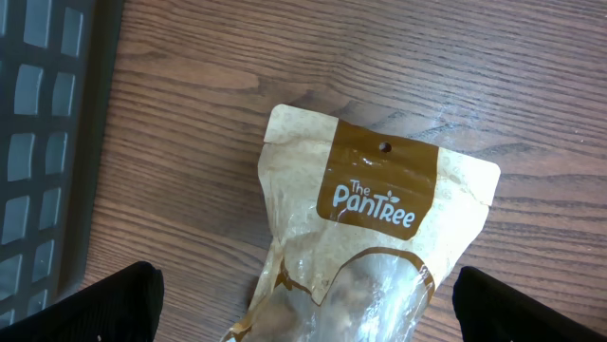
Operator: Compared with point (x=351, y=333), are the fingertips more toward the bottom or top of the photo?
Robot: top
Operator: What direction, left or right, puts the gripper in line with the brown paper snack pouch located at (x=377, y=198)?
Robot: right
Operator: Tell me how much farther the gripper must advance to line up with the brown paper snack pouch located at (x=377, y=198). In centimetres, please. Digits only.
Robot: 9
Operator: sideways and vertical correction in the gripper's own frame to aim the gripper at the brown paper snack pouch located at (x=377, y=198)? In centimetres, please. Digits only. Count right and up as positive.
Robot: [4, -2]
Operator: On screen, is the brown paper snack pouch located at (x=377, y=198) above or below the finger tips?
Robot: above
